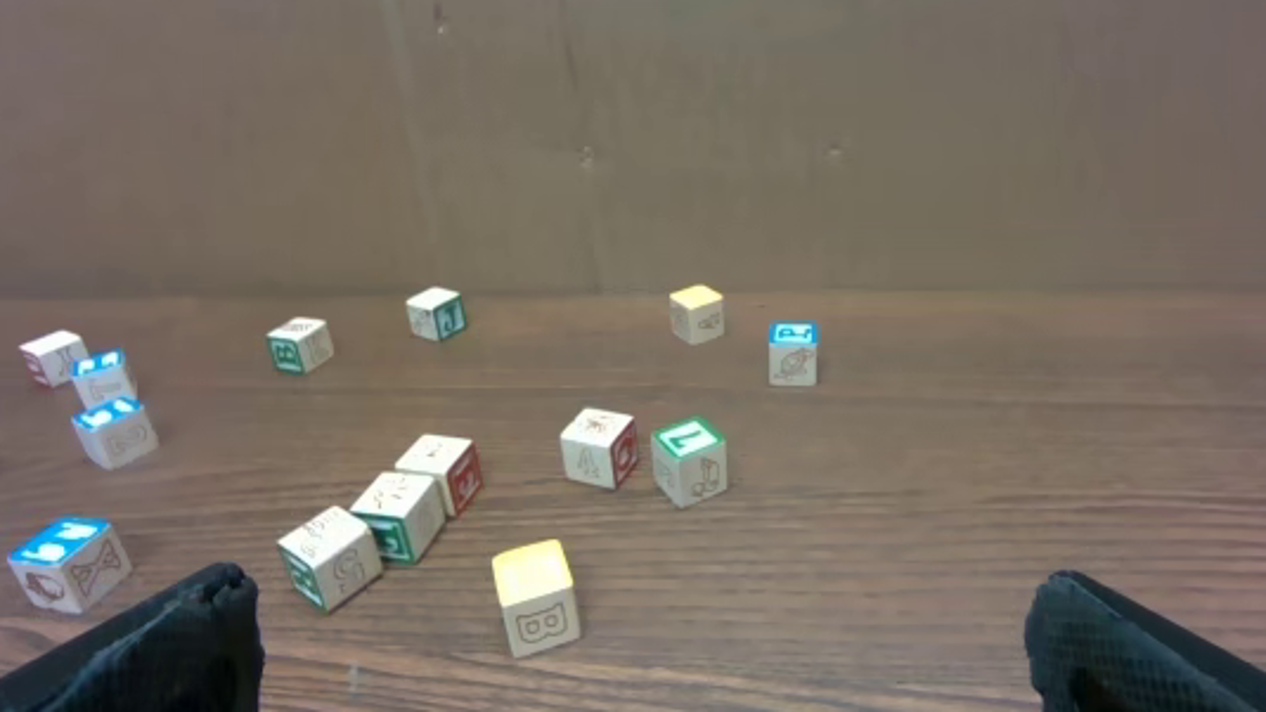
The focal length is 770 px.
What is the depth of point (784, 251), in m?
0.611
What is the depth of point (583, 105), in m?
0.586
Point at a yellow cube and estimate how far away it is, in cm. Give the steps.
Location: (533, 592)
Edges: (525, 544), (548, 648)
Apparent size = √((548 − 525)² + (648 − 544)²) = 107 px
Actual size ≈ 4.3 cm
Depth = focal length × actual size ÷ apparent size = 770 × 4.3 ÷ 107 = 30.9 cm
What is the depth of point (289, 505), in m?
0.419
